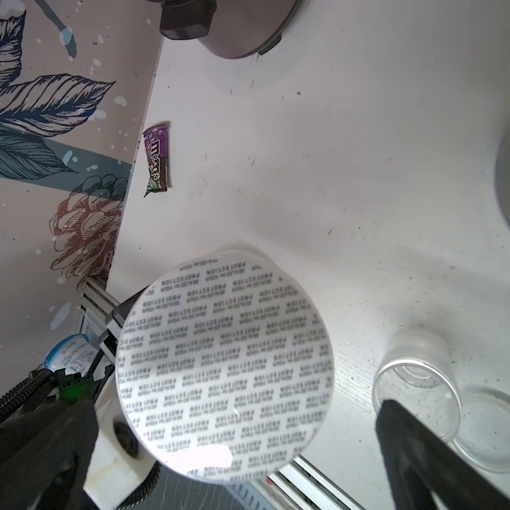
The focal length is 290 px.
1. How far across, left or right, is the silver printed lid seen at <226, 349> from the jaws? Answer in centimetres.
Left by 0.5 centimetres
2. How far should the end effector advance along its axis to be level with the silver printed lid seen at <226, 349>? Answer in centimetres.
Approximately 1.9 centimetres
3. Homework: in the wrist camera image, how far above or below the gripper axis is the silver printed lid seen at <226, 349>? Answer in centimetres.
Up by 0.8 centimetres
